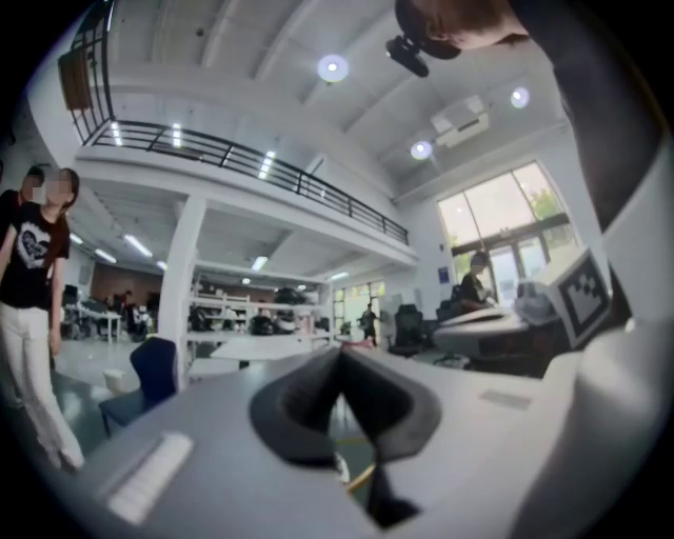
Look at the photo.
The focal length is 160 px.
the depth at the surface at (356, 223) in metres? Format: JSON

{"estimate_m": 2.79}

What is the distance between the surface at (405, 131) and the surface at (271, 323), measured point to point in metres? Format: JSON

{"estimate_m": 5.67}

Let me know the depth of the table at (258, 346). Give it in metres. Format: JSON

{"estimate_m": 1.21}

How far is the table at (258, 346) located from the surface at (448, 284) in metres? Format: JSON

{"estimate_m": 4.32}

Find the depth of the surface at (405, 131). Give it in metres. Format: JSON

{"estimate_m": 3.41}

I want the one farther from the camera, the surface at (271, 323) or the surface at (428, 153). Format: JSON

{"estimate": "surface at (428, 153)"}

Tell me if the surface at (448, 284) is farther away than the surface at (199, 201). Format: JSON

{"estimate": true}

